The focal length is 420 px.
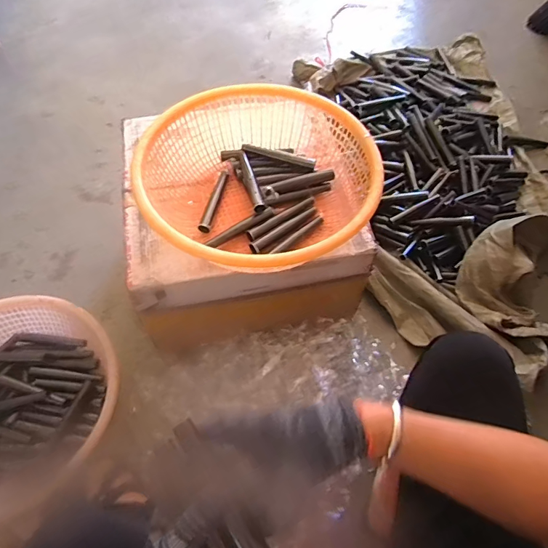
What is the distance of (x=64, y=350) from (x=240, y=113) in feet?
2.067

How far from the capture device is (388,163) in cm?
113.4

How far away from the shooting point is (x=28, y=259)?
3.492 feet

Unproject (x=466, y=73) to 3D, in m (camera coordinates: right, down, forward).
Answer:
(0.682, -0.713, 1.487)

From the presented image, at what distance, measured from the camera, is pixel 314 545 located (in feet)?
2.423

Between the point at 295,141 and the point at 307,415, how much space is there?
636 mm

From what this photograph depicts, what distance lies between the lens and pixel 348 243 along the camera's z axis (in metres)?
0.755

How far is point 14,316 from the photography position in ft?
3.005

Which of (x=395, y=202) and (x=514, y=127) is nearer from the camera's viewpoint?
(x=395, y=202)

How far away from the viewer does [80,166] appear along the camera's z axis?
1259mm

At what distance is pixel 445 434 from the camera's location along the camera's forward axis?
0.374m

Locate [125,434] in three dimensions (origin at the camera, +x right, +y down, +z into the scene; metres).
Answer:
(-0.315, 0.341, 0.889)

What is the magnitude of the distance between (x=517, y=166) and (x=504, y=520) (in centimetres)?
117.6

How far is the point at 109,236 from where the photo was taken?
44.02 inches

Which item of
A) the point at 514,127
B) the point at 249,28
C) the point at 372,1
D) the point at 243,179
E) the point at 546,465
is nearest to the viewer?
the point at 546,465

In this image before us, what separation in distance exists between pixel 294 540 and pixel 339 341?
378mm

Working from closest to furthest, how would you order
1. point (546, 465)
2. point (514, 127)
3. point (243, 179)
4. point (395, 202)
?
point (546, 465) < point (243, 179) < point (395, 202) < point (514, 127)

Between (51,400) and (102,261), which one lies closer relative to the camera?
(51,400)

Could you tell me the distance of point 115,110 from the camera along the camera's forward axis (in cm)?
136.5

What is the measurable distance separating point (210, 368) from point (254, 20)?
51.63 inches

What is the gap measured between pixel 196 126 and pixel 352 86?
77.1 centimetres

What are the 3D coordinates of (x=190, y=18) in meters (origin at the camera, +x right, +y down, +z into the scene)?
(-0.315, -0.960, 1.576)

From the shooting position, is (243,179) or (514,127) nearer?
(243,179)
